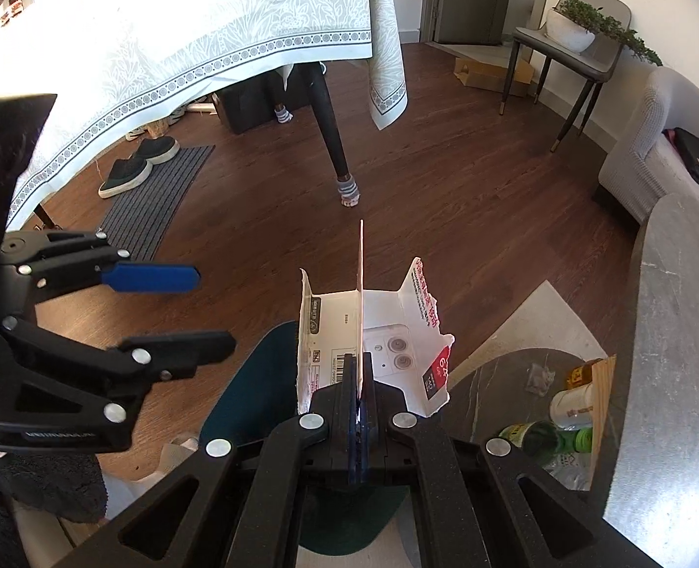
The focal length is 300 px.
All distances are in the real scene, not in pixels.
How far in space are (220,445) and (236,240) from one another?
750mm

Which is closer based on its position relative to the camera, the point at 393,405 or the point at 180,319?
the point at 393,405

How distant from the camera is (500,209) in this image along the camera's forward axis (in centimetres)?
78.7

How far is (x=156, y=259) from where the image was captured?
2.401ft

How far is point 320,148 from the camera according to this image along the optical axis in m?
0.927

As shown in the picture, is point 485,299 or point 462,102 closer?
point 485,299

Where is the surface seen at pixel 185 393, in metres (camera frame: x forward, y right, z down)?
(0.560, -0.361, 0.240)

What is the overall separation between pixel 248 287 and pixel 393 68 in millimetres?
552

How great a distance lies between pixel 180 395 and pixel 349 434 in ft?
2.107

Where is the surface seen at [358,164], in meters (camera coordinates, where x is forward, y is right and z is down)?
(0.880, 0.028, -0.369)

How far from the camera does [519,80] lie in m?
1.119

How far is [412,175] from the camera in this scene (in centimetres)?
85.2

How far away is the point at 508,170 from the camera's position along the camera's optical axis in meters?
0.876

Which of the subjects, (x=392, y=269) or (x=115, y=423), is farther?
(x=392, y=269)

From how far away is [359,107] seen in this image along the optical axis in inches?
41.94

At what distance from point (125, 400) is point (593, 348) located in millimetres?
865

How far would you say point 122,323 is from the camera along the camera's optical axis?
639 mm

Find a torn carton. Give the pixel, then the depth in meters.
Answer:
[377, 339], 0.148 meters
